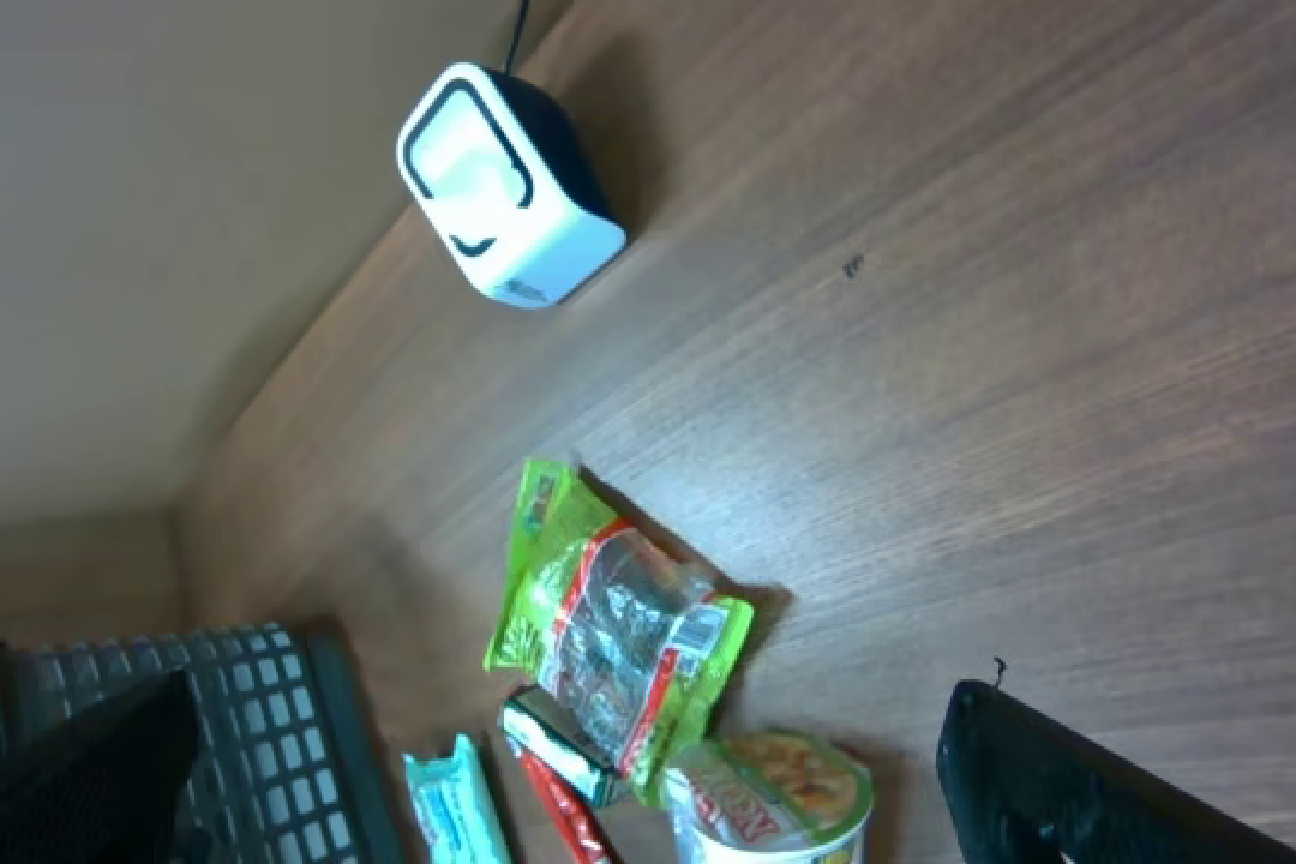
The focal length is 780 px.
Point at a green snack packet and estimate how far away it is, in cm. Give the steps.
Pixel: (625, 634)
Edges: (510, 557), (710, 715)
Apparent size = √((710 - 510)² + (715 - 557)²) = 255 px
True size ≈ 15.3 cm
Depth = focal length × true size / apparent size = 780 × 15.3 / 255 = 46.8 cm
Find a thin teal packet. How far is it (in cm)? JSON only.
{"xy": [447, 788], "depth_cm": 56.2}
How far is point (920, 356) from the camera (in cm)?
34.7
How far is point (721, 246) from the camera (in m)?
0.417
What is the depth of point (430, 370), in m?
0.603
